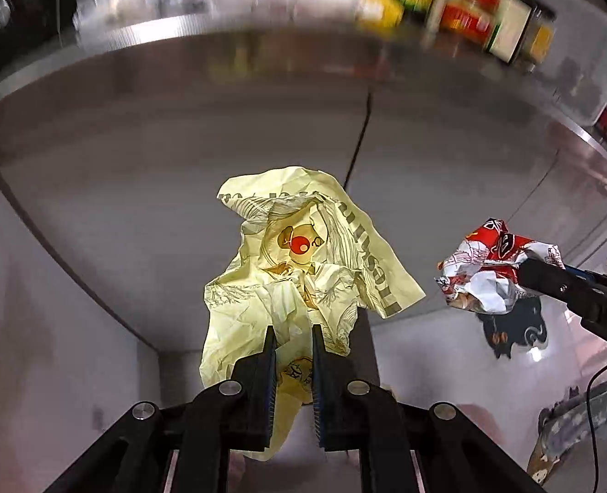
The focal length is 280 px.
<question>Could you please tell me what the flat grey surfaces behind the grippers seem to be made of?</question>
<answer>They seem to be made of smooth, shiny metal.</answer>
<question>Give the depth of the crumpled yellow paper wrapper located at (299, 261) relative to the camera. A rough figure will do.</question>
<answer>14 cm.</answer>
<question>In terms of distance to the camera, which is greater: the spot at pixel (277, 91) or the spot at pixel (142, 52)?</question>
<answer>The spot at pixel (277, 91) is farther.</answer>
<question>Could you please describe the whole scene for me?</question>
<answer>A dark two-fingered gripper is in the foreground in front of shiny grey panels, with a crumpled yellow wrapper at its fingertips. On the right, another dark tool is next to a crumpled red and white wrapper. Several colourful items are blurred along the top edge.</answer>
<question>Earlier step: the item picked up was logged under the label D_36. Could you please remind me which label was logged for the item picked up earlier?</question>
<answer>D_36</answer>
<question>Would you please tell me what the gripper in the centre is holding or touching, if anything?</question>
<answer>It appears to be holding a crumpled pale yellow wrapper with printing on it.</answer>
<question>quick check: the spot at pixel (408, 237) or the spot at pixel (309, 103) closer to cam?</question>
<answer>The spot at pixel (309, 103), I think.</answer>
